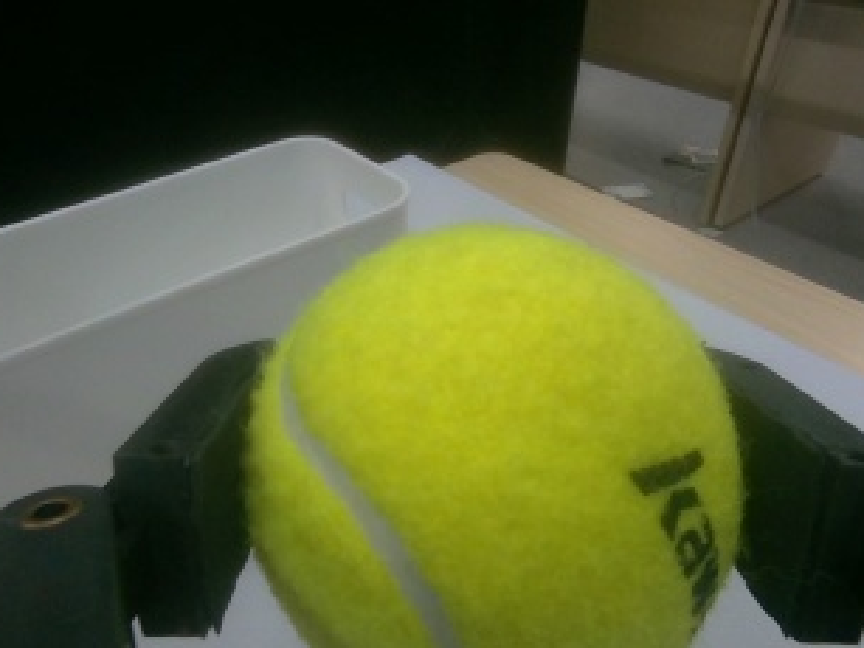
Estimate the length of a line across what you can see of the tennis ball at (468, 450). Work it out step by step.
Real span ≈ 5.7 cm
Opposite edges: (249, 450), (735, 450)
Span in the image = 735 − 249 = 486 px
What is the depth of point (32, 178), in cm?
101.8
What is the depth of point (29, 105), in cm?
95.7
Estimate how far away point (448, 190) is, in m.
0.477
